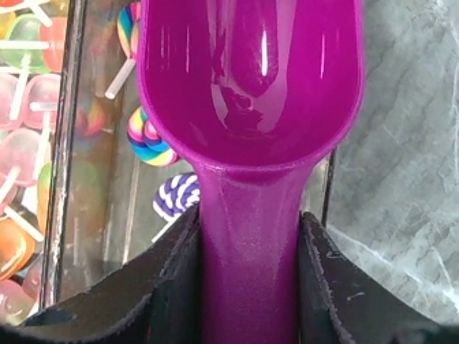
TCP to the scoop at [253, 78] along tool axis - 0.03 metres
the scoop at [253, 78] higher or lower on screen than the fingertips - higher
